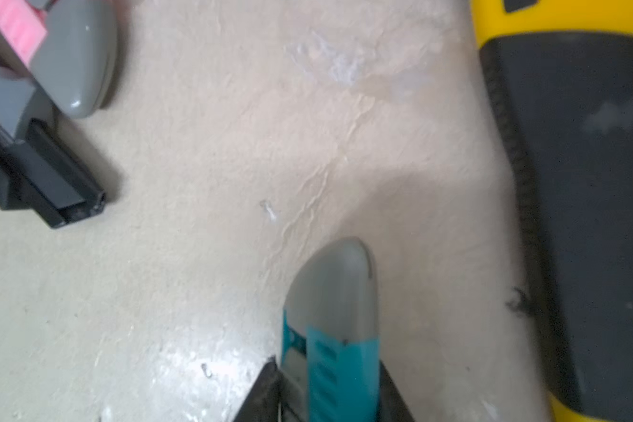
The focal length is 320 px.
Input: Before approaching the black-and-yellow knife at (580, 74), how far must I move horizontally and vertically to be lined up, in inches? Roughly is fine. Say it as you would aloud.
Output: Right: two inches and up: three inches
